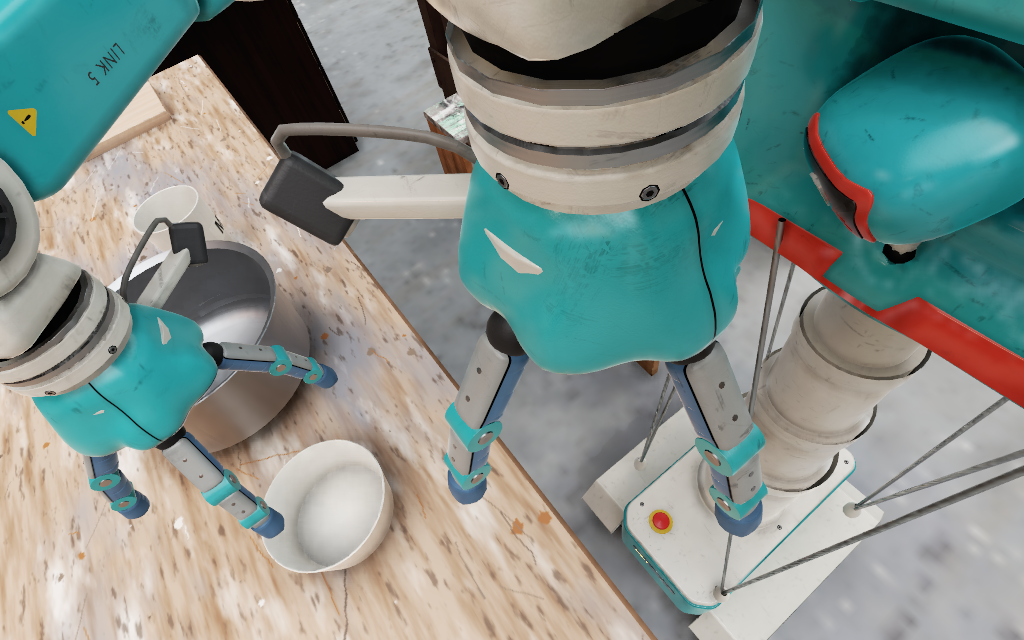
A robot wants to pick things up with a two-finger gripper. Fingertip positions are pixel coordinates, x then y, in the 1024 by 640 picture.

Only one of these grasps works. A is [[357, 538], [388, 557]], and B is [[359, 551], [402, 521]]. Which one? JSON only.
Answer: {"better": "A", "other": "finger_hits_object"}

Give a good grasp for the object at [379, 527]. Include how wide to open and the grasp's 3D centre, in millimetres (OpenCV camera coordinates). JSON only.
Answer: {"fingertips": [[364, 527], [398, 545]], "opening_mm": 39, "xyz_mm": [-123, 203, 476]}

